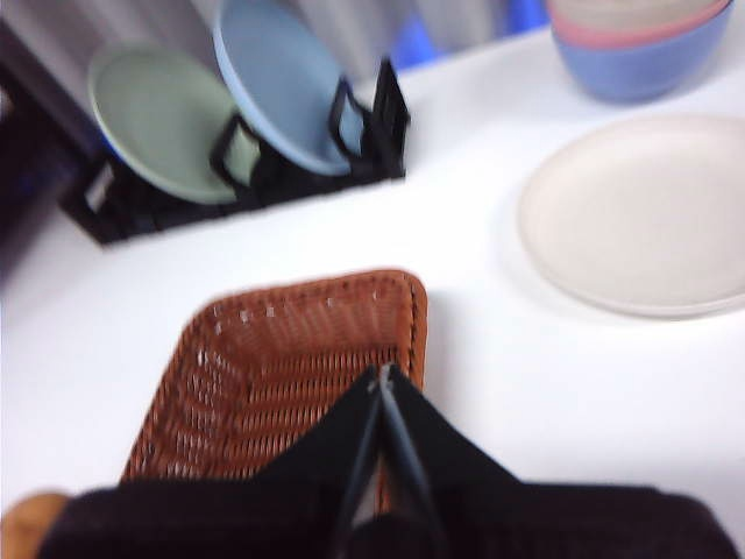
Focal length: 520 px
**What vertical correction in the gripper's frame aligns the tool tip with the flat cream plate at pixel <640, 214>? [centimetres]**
Move the gripper 3.0 centimetres down.

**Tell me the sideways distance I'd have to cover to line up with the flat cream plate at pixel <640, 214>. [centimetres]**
Roughly 20.0 centimetres to the right.

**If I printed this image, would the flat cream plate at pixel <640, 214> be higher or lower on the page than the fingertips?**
In the image, the flat cream plate at pixel <640, 214> appears higher than the fingertips.

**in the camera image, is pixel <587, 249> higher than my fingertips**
Yes.

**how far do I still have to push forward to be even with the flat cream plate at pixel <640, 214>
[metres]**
Around 0.293 metres to go.

